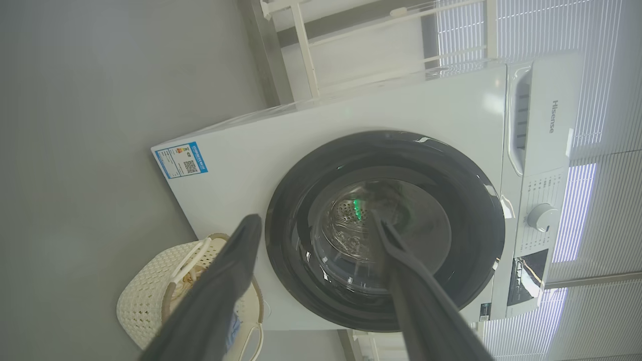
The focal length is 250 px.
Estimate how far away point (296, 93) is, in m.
1.356
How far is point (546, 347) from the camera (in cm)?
206.5
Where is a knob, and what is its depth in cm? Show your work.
Position in the image: (541, 217)
Edge pixels: (537, 229), (550, 204)
Span in the image = √((550 - 537)² + (229 - 204)²) = 28 px
True span ≈ 5.4 cm
Depth = focal length × true span / span in the image = 250 × 5.4 / 28 = 48.2 cm
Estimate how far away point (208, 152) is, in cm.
51.0
